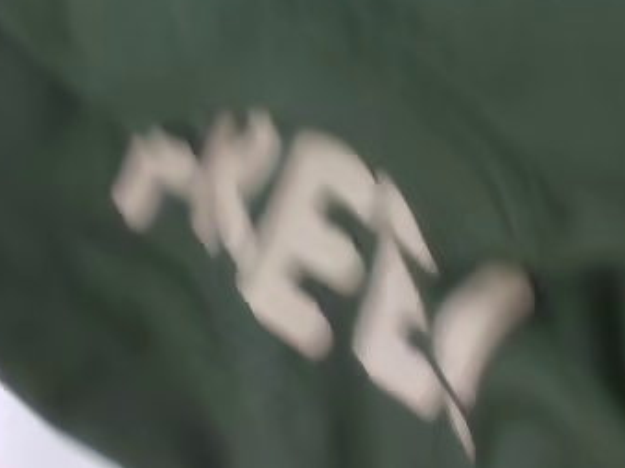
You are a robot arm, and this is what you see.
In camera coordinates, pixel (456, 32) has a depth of 12.0 in.
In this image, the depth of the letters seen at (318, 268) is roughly 13.3 in.
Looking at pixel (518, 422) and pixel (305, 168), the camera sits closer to pixel (518, 422).
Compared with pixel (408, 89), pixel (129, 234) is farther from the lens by 3.7 in.
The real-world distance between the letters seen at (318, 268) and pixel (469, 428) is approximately 2.8 in.
